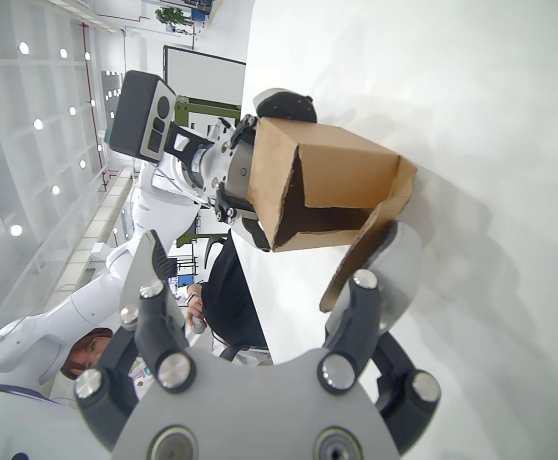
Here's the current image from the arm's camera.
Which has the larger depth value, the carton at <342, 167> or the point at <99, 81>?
point at <99, 81>

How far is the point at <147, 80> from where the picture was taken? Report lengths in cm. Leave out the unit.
15.8

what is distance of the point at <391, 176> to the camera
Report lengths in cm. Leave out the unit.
14.4

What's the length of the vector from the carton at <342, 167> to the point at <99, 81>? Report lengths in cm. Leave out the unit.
704.4

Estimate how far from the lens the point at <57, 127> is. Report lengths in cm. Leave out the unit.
389.0

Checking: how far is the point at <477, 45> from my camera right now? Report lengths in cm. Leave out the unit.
9.9

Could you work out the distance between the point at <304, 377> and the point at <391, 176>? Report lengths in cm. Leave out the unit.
13.2

